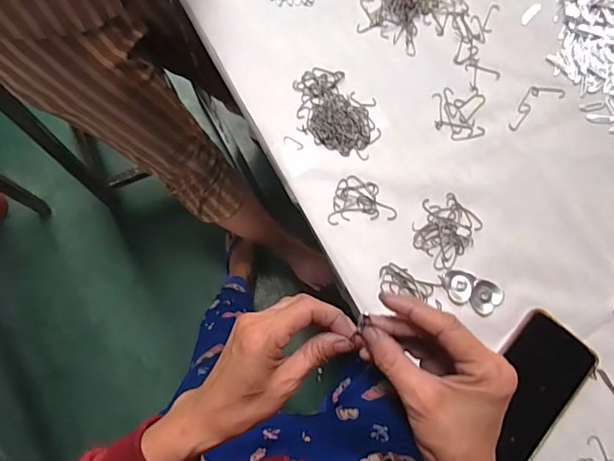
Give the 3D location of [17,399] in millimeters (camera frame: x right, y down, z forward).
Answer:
(-774, 454, 1174)

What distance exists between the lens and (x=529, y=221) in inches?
18.96

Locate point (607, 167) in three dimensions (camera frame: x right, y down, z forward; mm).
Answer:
(342, -71, 499)

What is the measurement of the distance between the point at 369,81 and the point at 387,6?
0.11 metres

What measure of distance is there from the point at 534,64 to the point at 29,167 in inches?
55.03

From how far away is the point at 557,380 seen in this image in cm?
43.1

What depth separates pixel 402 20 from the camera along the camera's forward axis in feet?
1.79

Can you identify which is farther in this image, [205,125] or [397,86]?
[205,125]

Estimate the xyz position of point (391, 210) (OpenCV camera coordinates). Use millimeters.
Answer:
(93, -22, 483)

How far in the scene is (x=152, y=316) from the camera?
1280 millimetres

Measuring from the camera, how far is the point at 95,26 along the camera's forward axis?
62.9 centimetres

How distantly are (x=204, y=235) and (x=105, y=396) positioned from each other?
521 millimetres

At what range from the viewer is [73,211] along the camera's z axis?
125.5 cm

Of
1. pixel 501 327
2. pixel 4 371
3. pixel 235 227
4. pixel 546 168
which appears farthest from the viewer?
pixel 4 371

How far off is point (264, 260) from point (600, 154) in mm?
873

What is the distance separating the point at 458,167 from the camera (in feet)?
1.63

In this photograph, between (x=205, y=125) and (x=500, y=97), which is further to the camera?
(x=205, y=125)

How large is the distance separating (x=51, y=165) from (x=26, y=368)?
0.60 metres

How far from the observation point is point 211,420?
0.29 metres

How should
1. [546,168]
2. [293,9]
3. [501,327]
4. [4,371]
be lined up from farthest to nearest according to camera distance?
[4,371], [293,9], [546,168], [501,327]

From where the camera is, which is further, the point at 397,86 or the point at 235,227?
the point at 235,227

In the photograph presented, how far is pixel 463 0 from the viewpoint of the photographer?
558 mm

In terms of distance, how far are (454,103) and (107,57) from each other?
1.656 ft
